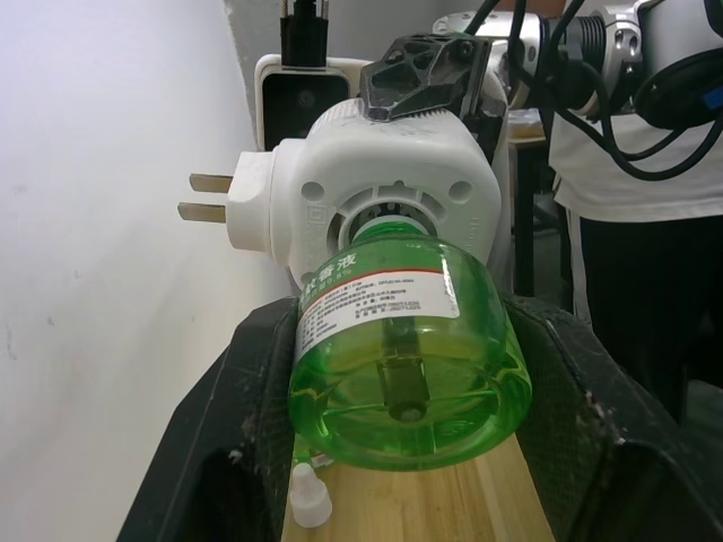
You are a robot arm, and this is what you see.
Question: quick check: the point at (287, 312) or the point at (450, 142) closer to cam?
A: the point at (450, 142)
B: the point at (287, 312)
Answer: B

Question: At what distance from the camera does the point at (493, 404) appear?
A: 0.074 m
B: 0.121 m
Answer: A

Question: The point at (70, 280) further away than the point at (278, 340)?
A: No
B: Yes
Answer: B

